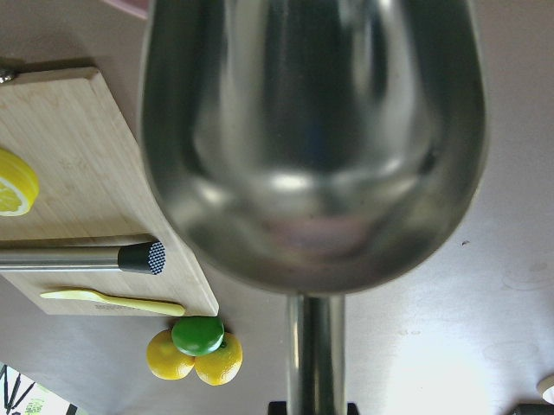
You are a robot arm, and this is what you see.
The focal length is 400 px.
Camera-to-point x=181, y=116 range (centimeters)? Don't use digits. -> ten centimetres
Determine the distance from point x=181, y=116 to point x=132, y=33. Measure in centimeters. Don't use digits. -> nineteen centimetres
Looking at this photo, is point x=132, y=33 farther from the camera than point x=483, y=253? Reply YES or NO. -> NO
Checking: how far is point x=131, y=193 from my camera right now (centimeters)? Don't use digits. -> thirty-four centimetres
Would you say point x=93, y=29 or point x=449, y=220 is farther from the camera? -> point x=93, y=29
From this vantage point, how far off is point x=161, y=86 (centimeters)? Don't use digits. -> ten centimetres
